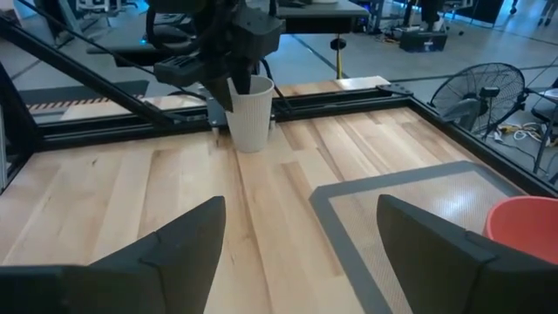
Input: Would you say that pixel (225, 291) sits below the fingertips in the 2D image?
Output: Yes.
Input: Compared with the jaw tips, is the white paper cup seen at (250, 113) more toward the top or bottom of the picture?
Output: Top.
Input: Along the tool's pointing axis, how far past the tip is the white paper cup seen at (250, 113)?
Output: About 326 mm.
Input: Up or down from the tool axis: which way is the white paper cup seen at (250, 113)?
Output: Down.
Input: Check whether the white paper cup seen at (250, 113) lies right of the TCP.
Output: No.
